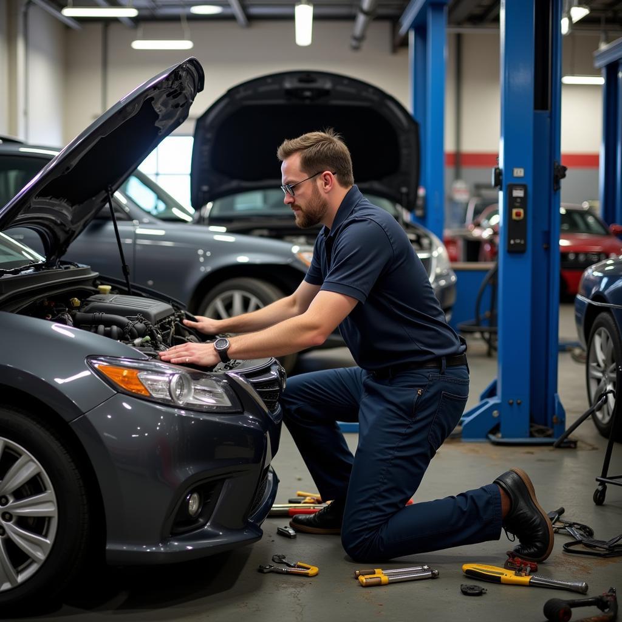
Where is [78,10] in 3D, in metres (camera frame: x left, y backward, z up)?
(4.03, -14.46, 5.21)

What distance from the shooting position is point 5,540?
2.30 meters

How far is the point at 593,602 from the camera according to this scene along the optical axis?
7.82ft

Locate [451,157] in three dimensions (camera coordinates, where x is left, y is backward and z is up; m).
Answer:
(-3.56, -21.12, 3.89)

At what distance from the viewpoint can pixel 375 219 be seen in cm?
278

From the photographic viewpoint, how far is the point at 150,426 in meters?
2.24

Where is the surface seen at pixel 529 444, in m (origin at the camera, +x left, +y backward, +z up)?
(-1.18, -4.49, -0.72)

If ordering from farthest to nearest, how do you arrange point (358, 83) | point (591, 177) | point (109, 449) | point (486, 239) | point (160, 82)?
1. point (591, 177)
2. point (486, 239)
3. point (358, 83)
4. point (160, 82)
5. point (109, 449)

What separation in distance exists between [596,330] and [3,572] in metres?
3.53

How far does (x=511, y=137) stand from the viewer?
4414 mm

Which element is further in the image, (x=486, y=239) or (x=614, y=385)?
(x=486, y=239)

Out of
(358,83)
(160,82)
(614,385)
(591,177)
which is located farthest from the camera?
(591,177)

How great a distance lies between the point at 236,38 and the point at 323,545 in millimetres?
18713

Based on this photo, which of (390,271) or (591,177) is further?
(591,177)

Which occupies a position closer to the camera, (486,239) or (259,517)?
(259,517)

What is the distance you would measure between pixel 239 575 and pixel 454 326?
5.89 m

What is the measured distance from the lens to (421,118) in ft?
34.7

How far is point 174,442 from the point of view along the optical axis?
7.38ft

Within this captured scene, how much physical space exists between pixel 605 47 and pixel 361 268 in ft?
36.5

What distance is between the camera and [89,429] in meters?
2.23

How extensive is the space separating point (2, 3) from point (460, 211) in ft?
37.7

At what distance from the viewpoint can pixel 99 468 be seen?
2.23 metres

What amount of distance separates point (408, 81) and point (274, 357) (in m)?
18.1
